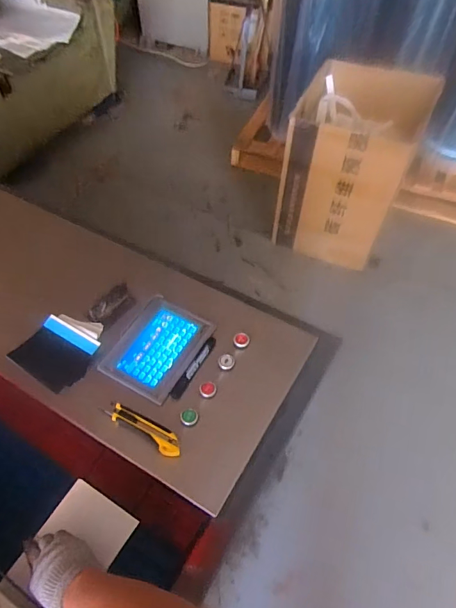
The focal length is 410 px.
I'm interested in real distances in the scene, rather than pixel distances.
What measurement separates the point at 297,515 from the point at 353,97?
1.690 m

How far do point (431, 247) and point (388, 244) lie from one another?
0.628 ft

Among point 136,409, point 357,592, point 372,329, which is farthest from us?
point 372,329

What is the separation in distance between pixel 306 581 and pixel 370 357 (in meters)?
0.914

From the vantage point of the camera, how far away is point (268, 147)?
7.537 ft

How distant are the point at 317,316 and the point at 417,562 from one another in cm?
97.6

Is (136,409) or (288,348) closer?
(136,409)

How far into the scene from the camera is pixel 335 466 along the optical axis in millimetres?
1377

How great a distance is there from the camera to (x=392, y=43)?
1933mm

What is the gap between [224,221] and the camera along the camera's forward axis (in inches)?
83.54

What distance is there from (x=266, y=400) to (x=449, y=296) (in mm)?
1469

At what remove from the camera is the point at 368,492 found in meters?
1.335

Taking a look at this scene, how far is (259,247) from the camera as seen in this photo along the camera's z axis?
1.979 m

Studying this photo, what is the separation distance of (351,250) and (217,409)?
51.27 inches

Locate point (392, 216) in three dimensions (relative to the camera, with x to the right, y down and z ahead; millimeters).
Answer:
(762, -395, 2070)

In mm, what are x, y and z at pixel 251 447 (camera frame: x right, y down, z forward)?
(38, 242, 670)

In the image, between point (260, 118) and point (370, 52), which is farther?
point (260, 118)

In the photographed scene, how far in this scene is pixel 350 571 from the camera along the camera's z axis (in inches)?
48.81

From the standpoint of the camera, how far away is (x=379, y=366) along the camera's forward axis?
1.780 meters

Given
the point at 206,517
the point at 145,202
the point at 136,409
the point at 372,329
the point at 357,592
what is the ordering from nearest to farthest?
the point at 206,517
the point at 136,409
the point at 357,592
the point at 372,329
the point at 145,202

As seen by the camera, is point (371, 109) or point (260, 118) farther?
point (260, 118)

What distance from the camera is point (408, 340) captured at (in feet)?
5.995

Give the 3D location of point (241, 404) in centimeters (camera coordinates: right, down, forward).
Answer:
(2.3, 17.9, 71.2)
